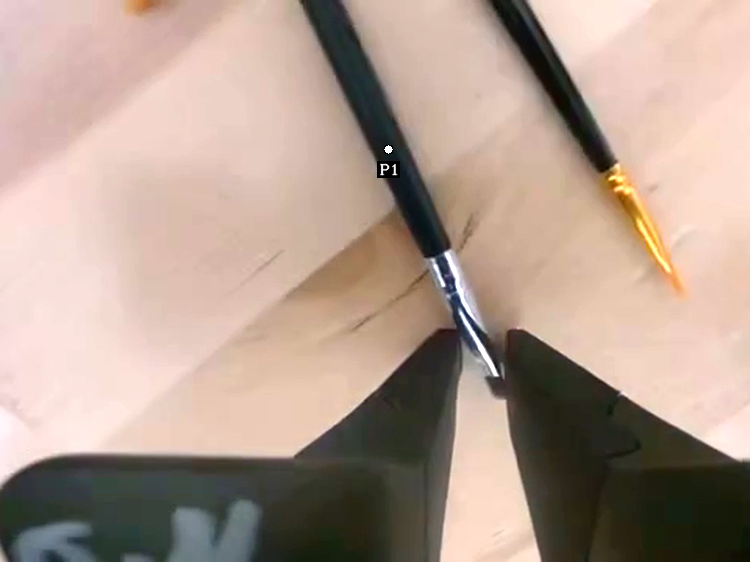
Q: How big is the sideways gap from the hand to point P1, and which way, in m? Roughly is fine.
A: 0.02 m left
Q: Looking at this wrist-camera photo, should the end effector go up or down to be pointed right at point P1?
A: Up
